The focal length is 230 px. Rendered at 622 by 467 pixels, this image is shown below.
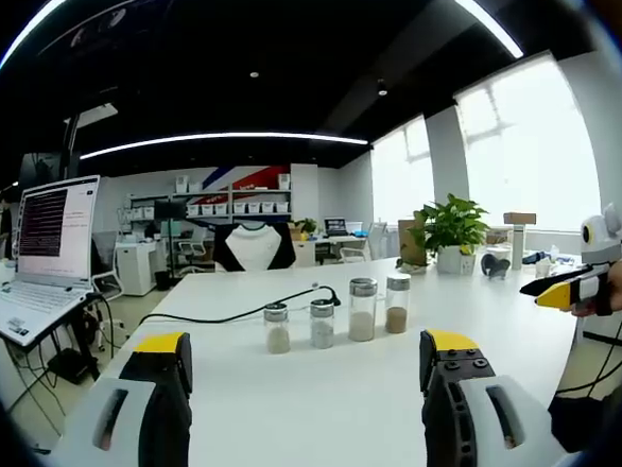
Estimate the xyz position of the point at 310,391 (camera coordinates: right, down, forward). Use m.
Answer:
(0.000, 0.224, 0.262)

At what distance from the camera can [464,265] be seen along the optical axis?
2.699ft

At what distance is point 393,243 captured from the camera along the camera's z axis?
2.852m

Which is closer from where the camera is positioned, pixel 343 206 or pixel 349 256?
pixel 349 256

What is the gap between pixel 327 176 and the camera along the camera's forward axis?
18.529ft

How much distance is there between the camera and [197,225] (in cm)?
471.7

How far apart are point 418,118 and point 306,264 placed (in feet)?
9.298

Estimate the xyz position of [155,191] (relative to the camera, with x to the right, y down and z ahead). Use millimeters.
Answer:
(-3750, -1031, 4398)

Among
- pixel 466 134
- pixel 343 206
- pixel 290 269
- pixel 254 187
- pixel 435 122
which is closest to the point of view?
pixel 290 269

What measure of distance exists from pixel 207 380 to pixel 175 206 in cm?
369.8

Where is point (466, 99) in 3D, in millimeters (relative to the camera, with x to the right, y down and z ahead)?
(2010, -1736, 1969)

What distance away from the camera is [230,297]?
68.3 centimetres

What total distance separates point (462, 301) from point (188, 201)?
5457 mm

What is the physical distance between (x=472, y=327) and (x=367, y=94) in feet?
10.768

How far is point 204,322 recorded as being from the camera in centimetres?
47.7

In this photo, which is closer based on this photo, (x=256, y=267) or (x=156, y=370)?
(x=156, y=370)

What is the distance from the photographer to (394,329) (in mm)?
422

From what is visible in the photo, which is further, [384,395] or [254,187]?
[254,187]

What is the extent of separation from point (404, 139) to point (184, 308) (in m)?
3.865

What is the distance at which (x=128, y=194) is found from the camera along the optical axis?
4.074 m

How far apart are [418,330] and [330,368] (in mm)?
230

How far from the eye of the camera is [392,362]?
318 millimetres

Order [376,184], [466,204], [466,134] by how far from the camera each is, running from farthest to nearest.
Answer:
[376,184] > [466,134] > [466,204]
